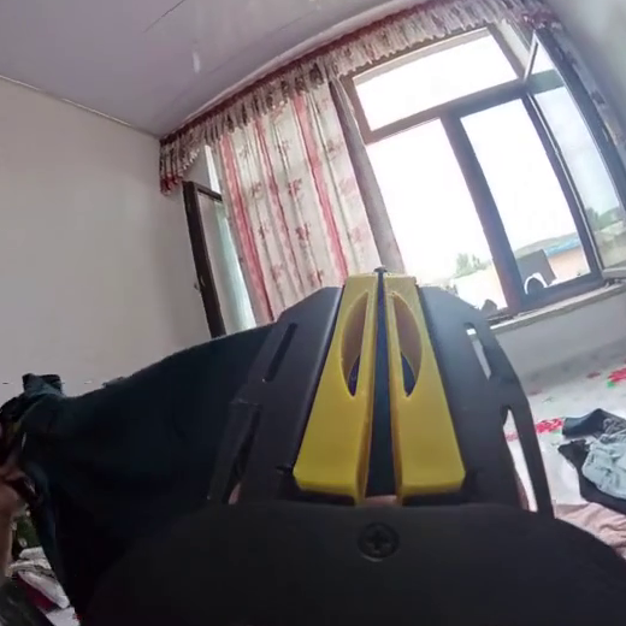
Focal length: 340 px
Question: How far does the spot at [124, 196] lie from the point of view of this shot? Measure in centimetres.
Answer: Maybe 268.6 centimetres.

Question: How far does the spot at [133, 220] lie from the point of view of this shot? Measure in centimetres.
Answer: Maybe 272.8 centimetres.

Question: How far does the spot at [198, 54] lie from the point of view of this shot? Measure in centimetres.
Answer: Maybe 214.3 centimetres.

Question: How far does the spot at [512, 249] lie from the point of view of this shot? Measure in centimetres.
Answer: Maybe 215.9 centimetres.

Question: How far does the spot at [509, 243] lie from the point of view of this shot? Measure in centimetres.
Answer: Maybe 214.5 centimetres.

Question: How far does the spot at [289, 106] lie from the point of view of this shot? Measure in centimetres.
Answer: Maybe 245.9 centimetres.

